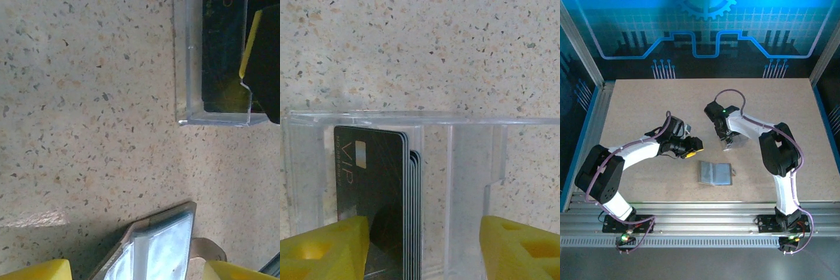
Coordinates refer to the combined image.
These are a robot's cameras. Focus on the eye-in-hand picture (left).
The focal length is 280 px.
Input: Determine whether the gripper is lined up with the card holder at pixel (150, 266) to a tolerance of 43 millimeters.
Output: No.
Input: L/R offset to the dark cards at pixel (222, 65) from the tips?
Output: 56 millimeters to the right, approximately.
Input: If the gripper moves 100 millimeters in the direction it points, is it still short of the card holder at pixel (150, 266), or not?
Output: No.
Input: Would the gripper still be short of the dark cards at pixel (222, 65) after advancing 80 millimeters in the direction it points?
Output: Yes.
